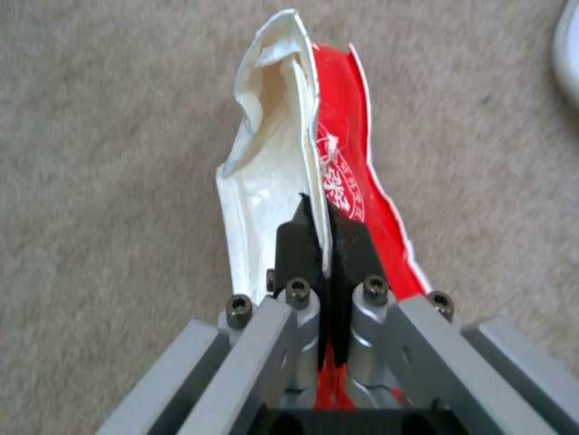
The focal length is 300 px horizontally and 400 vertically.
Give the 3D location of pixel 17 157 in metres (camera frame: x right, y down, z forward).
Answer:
(-0.178, -0.028, 0.190)

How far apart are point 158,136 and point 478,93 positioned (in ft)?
0.774

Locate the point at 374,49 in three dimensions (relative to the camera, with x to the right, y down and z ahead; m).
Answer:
(0.068, -0.102, 0.240)

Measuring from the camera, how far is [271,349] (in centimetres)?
6.8

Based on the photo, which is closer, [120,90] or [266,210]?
[266,210]

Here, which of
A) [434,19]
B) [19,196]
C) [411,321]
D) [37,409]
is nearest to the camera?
[411,321]

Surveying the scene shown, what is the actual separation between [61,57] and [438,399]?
0.964 feet

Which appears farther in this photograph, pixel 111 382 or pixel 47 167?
pixel 47 167

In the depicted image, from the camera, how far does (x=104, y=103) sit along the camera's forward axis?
0.690 feet

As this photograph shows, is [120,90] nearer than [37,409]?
No

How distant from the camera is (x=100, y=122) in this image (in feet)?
0.667

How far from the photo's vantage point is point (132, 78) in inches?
8.69

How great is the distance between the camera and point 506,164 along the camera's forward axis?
198 millimetres

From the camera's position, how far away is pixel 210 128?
0.204 m

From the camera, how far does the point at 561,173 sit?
0.196 metres

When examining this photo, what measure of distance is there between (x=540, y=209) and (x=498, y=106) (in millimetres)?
68

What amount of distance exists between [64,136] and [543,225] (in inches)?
12.33

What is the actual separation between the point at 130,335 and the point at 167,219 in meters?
0.052

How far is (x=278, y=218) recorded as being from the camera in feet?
0.502

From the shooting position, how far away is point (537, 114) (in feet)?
0.710

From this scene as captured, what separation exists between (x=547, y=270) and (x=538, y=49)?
0.158 meters

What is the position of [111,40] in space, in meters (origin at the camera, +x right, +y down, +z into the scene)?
(-0.146, -0.106, 0.237)

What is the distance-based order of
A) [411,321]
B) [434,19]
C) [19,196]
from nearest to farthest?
[411,321] < [19,196] < [434,19]
